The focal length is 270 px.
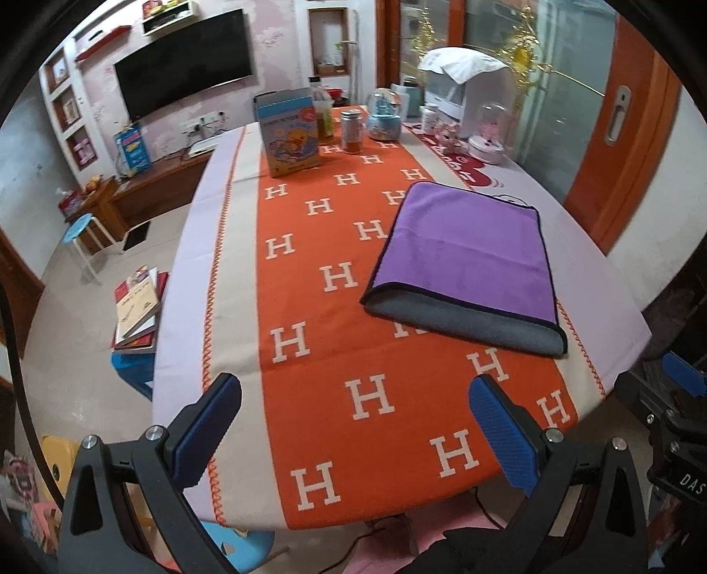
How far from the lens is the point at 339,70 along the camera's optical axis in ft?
5.113

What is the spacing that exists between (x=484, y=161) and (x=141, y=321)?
3.306 feet

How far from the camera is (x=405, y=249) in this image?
399mm

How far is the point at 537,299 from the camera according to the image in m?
0.344

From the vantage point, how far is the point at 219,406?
0.088m

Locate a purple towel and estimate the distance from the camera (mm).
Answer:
(469, 247), 404 mm

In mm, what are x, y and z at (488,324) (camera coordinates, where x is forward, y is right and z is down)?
(312, 172, 32)

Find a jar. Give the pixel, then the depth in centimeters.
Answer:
(352, 131), 55.8 centimeters

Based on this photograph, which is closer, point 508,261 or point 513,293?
point 513,293

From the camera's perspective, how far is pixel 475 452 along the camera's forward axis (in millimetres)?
239

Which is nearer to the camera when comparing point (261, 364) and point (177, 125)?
point (261, 364)

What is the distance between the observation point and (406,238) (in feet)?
1.349

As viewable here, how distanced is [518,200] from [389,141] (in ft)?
1.230

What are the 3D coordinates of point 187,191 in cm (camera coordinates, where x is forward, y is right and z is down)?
(173.1, -129.5, -84.8)

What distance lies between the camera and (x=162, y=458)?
54 mm

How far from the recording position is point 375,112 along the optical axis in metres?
0.606

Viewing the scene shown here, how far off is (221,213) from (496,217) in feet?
1.775

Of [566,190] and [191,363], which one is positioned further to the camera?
[566,190]

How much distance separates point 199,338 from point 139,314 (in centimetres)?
43.0

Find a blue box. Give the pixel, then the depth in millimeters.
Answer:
(290, 133), 483 millimeters

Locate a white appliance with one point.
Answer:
(469, 97)

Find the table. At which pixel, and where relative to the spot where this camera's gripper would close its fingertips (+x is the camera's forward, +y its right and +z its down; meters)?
(190, 247), offset (0.307, -0.301, -0.131)
